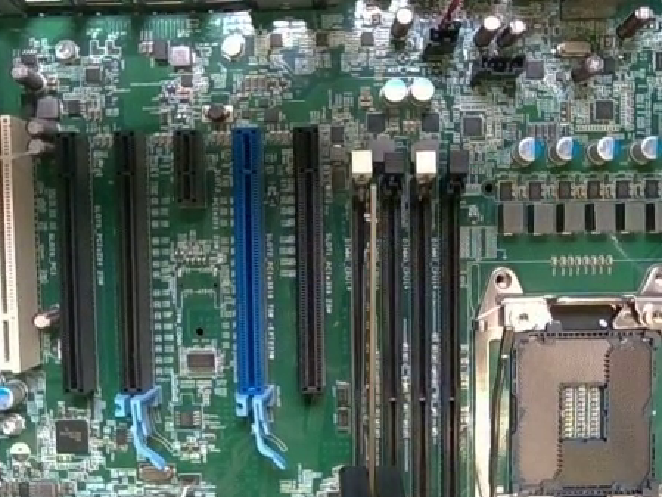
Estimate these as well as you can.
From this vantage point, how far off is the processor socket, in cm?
20.5 cm
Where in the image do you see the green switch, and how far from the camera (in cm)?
Green switch not found
